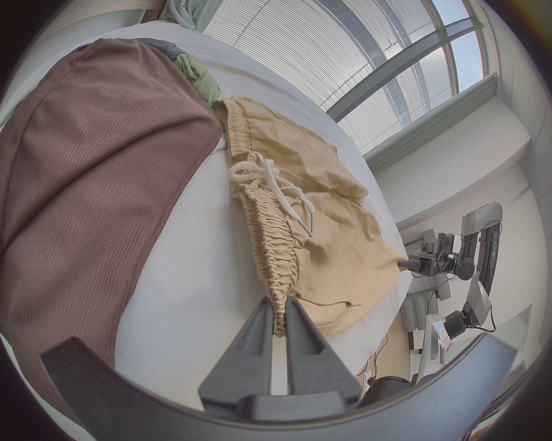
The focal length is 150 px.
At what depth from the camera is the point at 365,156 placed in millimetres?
1562

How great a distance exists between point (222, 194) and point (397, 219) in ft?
7.219

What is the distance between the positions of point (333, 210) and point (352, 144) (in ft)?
4.028

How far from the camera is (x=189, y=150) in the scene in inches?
4.91

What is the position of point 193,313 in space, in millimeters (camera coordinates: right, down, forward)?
(-62, 70, 93)

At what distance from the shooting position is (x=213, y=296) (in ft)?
0.354

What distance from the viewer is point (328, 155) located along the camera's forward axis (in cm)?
35.9

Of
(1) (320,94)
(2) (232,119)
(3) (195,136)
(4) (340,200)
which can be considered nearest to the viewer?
(3) (195,136)

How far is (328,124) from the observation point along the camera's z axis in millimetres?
777

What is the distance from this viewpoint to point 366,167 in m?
0.985

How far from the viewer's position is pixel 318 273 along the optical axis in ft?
0.587

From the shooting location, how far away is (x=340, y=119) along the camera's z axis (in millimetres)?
1200

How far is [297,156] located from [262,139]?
0.059 metres

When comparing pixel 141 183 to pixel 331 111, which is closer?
pixel 141 183

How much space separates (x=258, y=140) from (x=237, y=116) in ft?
0.157

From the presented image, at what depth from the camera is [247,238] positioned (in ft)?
0.501

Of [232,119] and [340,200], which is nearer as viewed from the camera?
[232,119]

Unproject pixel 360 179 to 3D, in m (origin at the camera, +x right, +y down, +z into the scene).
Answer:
(0.390, -0.192, 0.615)

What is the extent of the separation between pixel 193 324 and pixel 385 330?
17.20 inches

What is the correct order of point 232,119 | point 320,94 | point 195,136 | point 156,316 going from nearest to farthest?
point 156,316
point 195,136
point 232,119
point 320,94

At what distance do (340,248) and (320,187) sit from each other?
111 mm

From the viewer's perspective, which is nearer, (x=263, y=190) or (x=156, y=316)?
(x=156, y=316)

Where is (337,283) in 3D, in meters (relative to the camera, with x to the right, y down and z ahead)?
(0.090, 0.091, 0.197)
